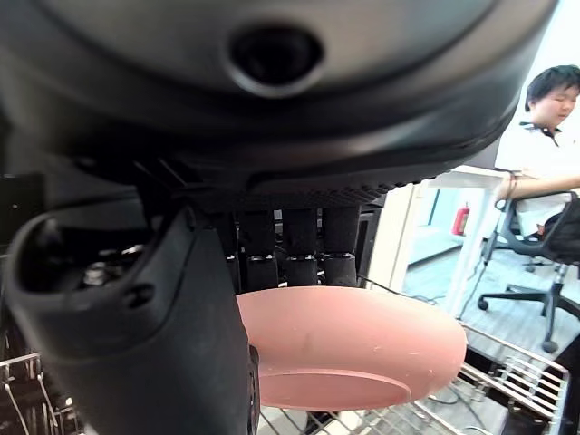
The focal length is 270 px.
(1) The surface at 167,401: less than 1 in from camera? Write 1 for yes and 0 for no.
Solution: 0
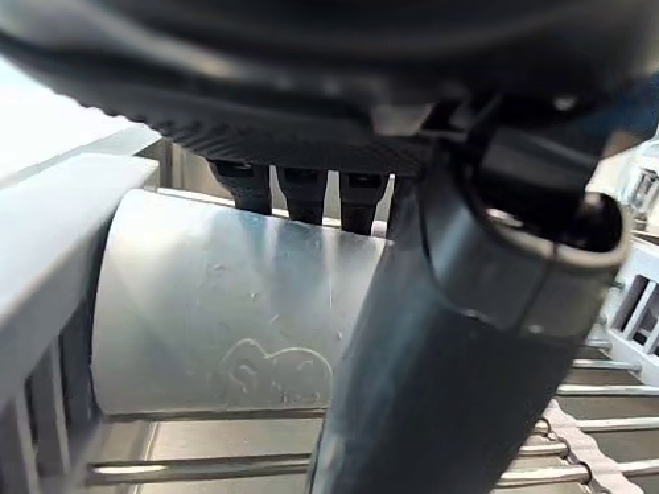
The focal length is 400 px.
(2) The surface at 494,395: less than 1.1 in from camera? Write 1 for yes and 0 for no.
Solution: 0
